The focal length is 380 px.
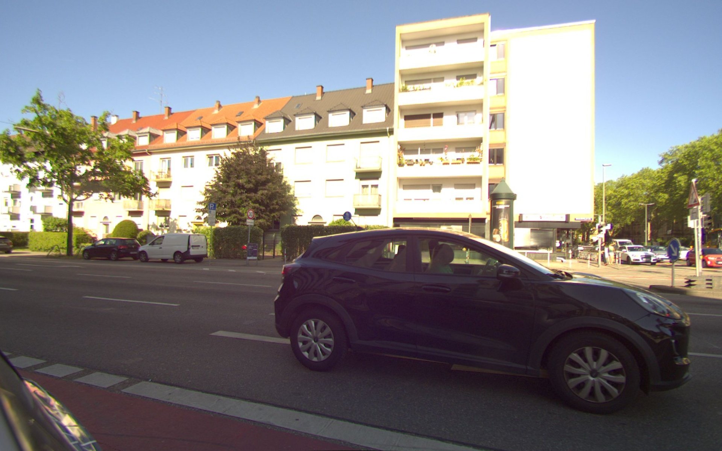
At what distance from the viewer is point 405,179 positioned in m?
30.4

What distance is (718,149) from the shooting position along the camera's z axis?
60.8 m

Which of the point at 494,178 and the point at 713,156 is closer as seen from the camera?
the point at 494,178

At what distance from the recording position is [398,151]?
98.3 feet

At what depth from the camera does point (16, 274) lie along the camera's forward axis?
14.4m

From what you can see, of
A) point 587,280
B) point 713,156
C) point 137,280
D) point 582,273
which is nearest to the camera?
point 587,280

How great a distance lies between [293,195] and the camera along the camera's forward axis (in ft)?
110

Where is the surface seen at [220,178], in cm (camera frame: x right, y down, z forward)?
(-1099, -361, 3063)

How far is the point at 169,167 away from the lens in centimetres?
4216

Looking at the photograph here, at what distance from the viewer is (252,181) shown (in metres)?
29.9

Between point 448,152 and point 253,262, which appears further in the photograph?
point 448,152

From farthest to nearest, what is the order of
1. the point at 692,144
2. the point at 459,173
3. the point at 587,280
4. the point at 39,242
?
the point at 692,144, the point at 39,242, the point at 459,173, the point at 587,280

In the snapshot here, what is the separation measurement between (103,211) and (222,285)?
39717mm

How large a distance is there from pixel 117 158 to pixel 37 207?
3116 cm

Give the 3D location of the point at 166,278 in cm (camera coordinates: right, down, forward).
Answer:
(-682, 191, 1355)

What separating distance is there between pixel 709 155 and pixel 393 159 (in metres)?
63.7

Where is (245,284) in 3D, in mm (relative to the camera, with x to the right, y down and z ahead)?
(-3398, 1826, 11640)

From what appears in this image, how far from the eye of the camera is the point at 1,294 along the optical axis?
9513 mm

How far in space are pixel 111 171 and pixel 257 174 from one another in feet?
33.0

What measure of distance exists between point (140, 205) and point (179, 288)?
34.9m

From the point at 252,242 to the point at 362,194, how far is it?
10236mm

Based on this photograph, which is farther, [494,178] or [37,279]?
[494,178]

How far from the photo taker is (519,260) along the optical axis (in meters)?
3.40
